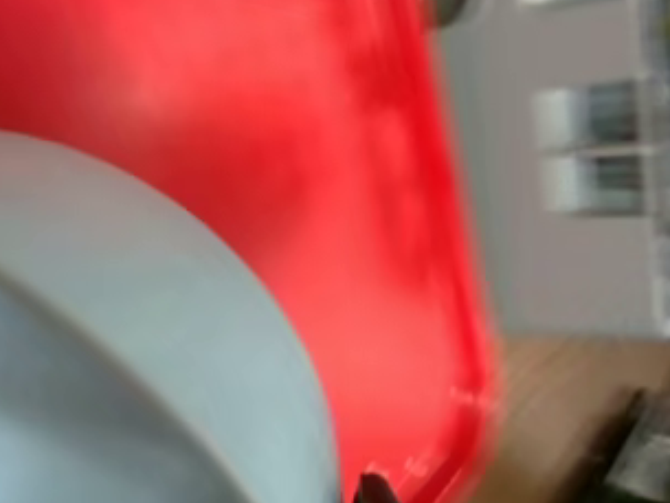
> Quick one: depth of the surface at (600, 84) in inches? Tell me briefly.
Depth: 11.8 in.
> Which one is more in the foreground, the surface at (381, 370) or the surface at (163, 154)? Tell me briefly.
Going with the surface at (163, 154).
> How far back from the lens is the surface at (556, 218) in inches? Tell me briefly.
The surface at (556, 218) sits about 13.1 in away.
